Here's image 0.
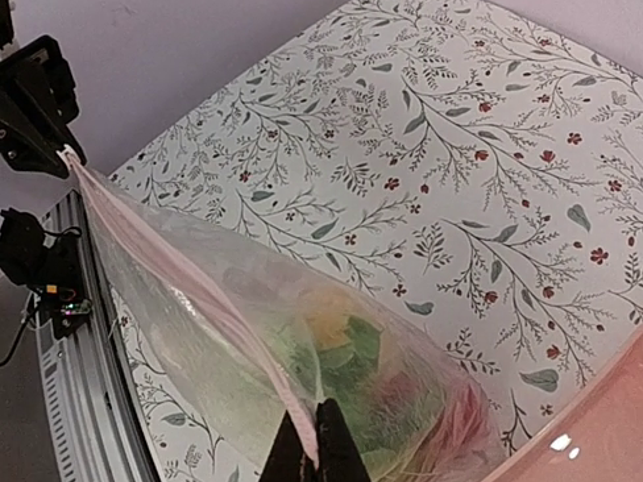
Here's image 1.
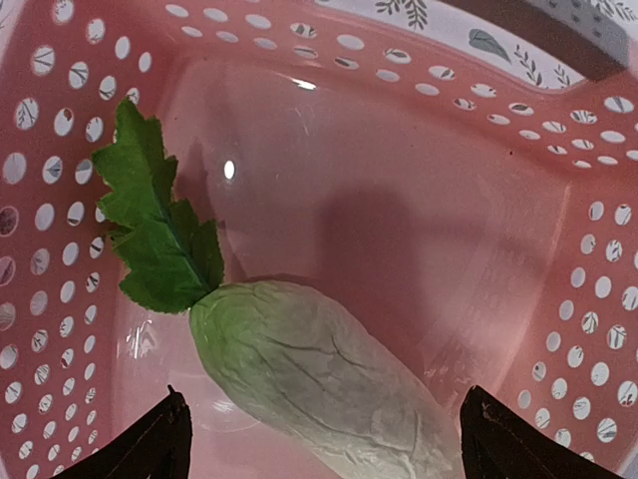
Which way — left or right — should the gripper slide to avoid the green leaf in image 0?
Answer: left
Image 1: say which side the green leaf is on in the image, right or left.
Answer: left
